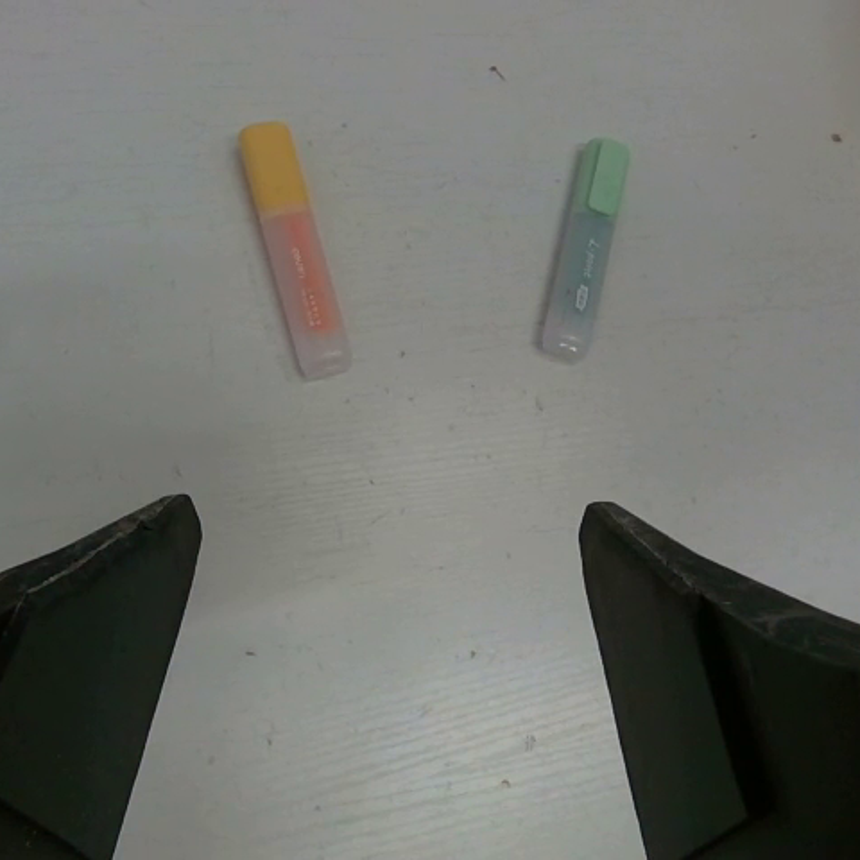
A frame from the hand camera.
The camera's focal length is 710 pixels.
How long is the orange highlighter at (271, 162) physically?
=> 0.116 m
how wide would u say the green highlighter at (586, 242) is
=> 0.023 m
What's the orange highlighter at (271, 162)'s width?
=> 0.023 m
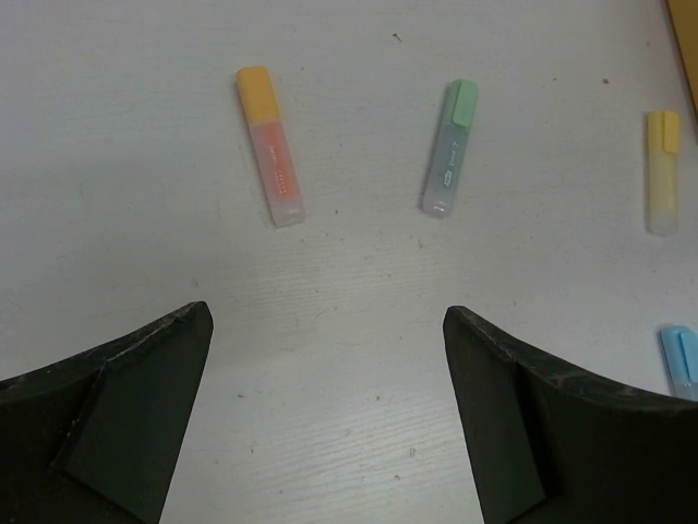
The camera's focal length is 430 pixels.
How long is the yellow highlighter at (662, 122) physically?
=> 0.115 m
